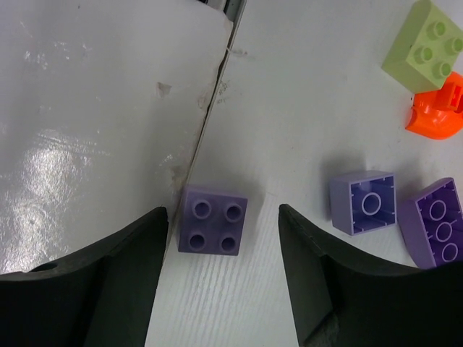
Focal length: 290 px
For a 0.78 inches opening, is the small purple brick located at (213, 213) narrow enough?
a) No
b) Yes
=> a)
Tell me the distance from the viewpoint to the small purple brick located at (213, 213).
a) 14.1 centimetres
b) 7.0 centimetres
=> a)
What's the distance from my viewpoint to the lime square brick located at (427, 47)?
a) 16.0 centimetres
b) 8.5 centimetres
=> a)
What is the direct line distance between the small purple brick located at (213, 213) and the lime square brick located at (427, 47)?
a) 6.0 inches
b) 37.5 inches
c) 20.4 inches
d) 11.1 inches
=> a)
